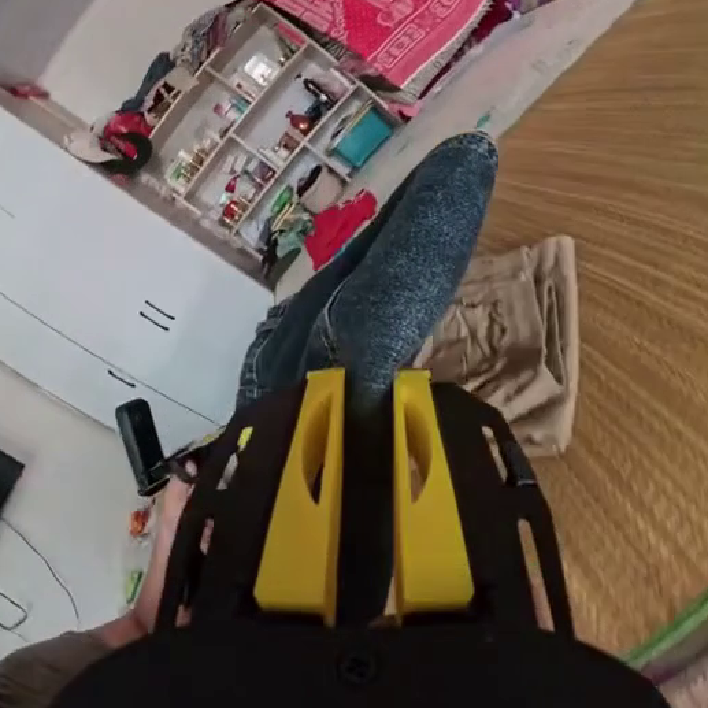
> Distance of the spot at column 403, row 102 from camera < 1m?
no
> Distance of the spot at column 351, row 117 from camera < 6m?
yes
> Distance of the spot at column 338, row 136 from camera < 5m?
yes
